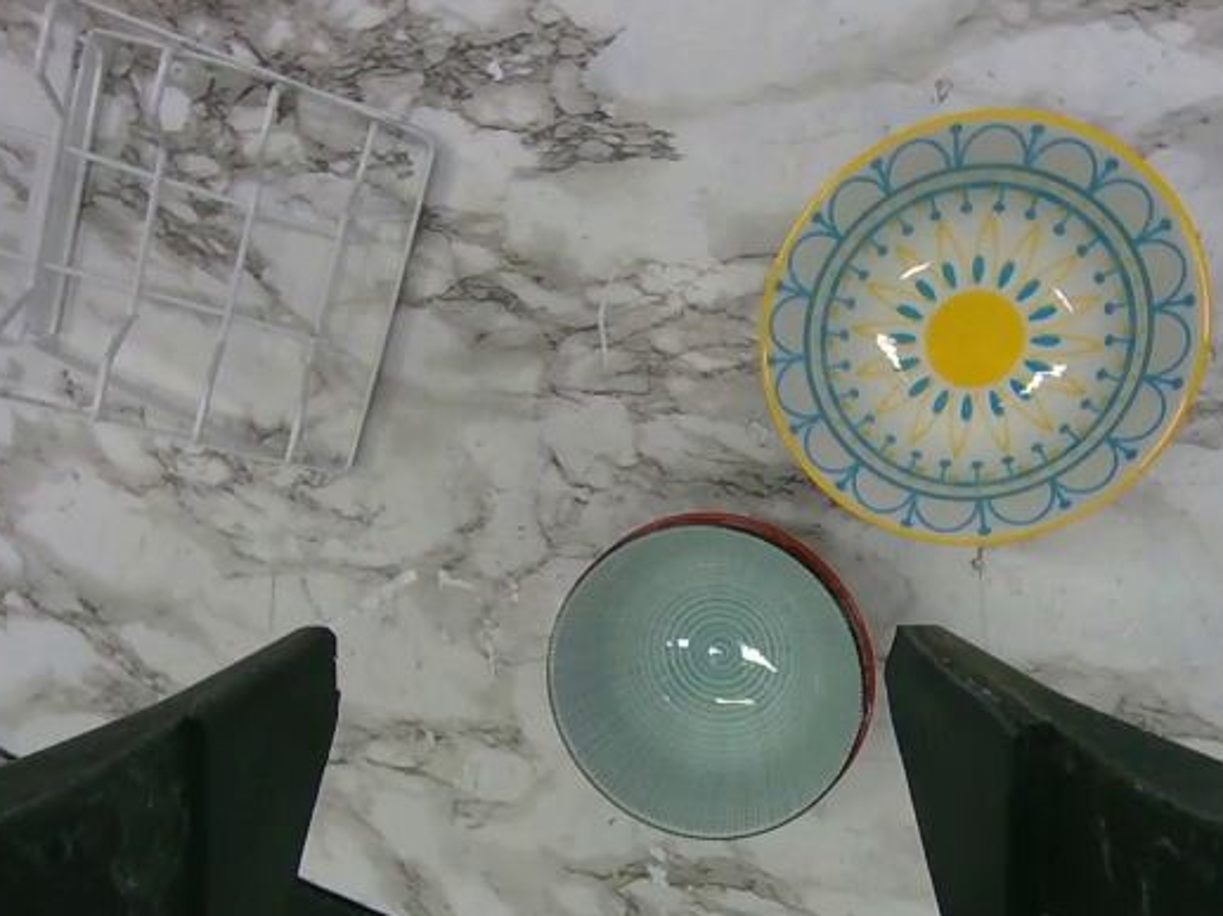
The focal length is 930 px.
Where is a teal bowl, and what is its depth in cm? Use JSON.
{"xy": [710, 675], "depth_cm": 37.1}
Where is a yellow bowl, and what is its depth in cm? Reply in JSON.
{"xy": [982, 323], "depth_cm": 30.6}
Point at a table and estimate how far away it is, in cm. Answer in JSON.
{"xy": [604, 240], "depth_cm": 39.0}
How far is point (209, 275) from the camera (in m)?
0.448
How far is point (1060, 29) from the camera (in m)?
0.333
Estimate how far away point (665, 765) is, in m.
0.353
